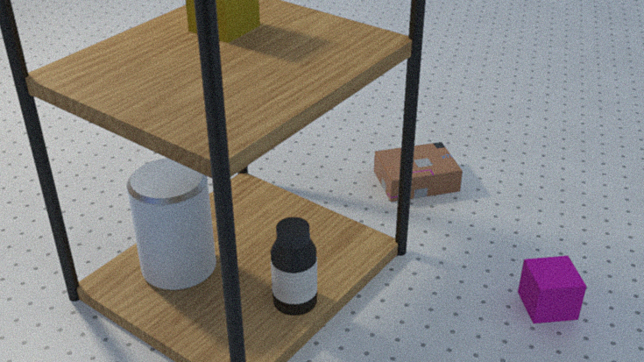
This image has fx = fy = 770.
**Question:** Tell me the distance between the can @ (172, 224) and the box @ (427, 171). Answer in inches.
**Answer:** 12.7in

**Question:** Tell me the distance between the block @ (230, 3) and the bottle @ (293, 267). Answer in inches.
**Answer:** 9.3in

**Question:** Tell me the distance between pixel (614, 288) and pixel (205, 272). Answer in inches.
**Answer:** 15.8in

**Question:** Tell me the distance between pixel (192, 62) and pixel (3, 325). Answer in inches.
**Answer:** 12.5in

